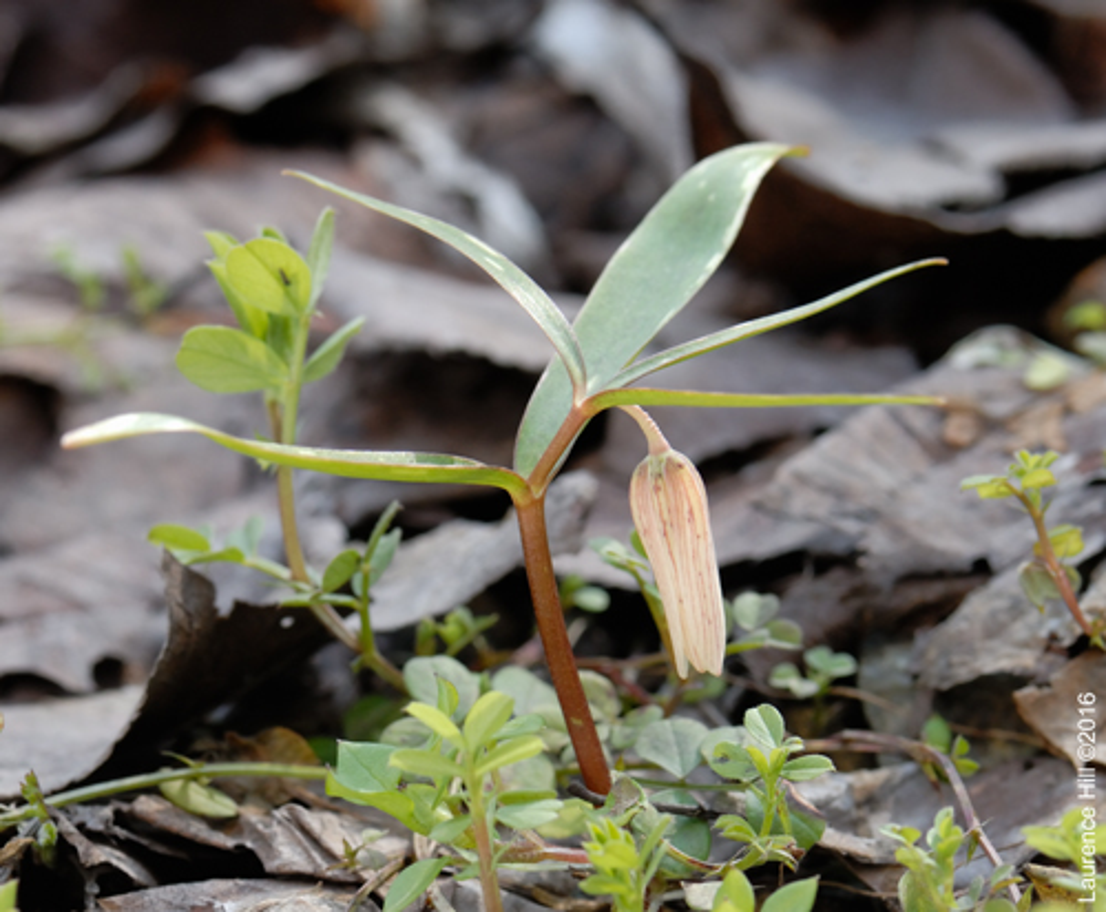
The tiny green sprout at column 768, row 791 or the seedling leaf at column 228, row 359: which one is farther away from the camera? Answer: the seedling leaf
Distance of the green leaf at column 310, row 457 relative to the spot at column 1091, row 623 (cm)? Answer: 8.8 centimetres
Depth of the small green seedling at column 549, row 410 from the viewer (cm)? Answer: 15.2 centimetres
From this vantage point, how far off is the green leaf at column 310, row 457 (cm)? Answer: 13.1 centimetres
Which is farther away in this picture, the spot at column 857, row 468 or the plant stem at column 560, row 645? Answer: the spot at column 857, row 468
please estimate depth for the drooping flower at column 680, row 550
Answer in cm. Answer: 15.0 centimetres
